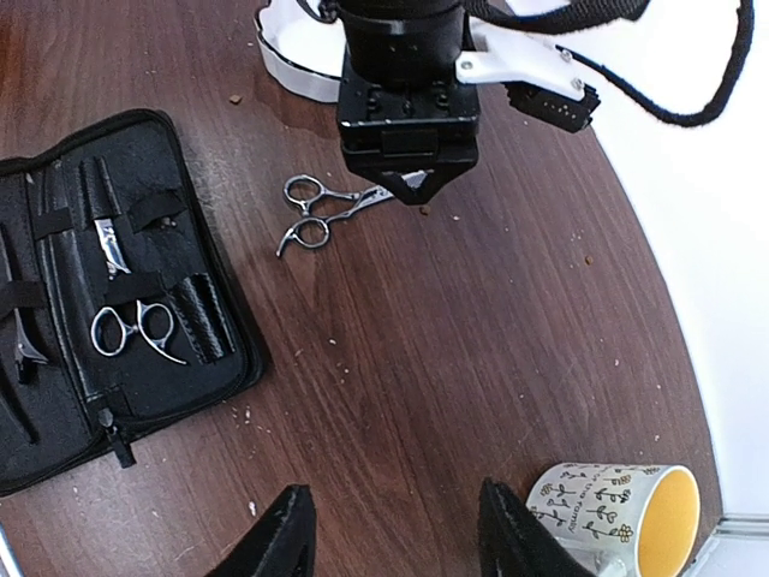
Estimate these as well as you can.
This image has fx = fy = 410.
If the patterned mug were dragged vertically to the bottom of the photo, would the bottom-right quarter contain it?
yes
Would the case at (76,403) be cut away before the middle if you cropped the photo bit by bit from its right side?
no
